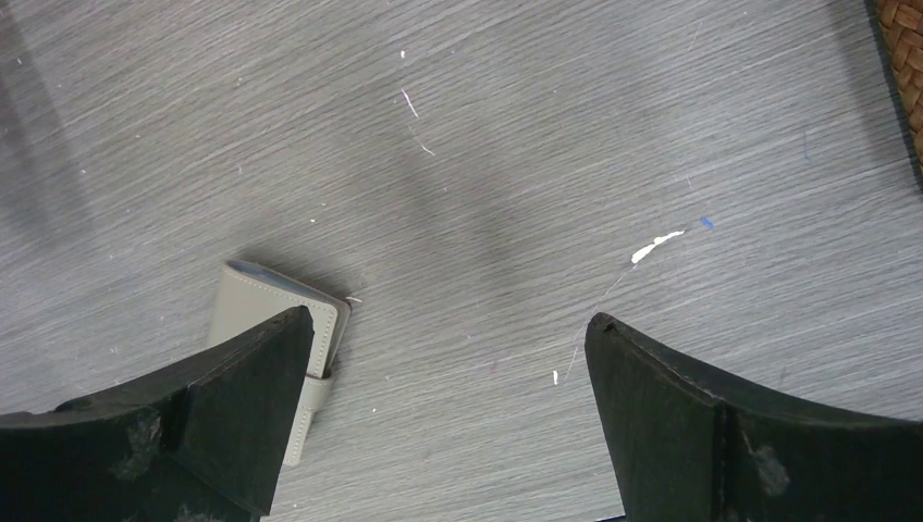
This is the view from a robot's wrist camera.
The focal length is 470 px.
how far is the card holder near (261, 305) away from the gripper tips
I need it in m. 0.146 meters from the fingertips.
